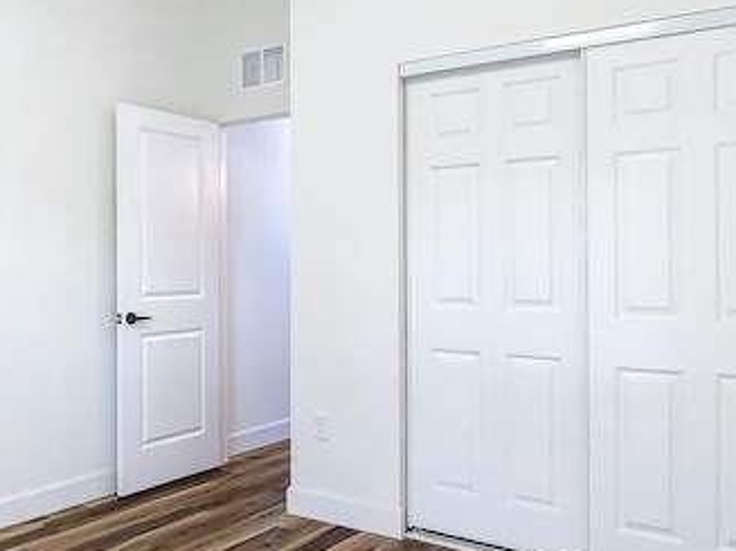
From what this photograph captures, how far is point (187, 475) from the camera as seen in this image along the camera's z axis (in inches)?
171

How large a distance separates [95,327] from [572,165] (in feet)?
8.32

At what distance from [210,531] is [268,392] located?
1800mm

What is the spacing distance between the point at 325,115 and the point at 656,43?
1.45 metres

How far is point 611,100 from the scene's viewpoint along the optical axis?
308 cm

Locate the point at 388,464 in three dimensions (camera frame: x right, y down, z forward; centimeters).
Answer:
(8, 88, 353)

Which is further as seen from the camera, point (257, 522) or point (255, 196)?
point (255, 196)

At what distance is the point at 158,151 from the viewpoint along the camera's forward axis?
4.15 m

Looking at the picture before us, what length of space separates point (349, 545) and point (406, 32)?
2346 mm

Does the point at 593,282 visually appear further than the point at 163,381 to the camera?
No

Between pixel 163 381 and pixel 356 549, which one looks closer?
pixel 356 549

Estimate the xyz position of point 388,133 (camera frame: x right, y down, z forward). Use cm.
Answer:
(8, -66, 353)

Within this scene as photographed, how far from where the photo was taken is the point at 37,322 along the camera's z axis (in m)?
3.59

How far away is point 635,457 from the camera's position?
3.05 meters

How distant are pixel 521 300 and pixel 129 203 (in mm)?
2118

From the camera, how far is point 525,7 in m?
3.23

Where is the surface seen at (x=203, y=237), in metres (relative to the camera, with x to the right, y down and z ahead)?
(-1.02, -0.23, 4.46)

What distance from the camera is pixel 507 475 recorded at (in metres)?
3.35

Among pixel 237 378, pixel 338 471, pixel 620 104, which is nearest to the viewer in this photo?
pixel 620 104

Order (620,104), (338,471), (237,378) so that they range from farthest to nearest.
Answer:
1. (237,378)
2. (338,471)
3. (620,104)

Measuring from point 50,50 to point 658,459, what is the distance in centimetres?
338

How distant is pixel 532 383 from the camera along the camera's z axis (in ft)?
10.8

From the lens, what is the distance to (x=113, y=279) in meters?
4.03
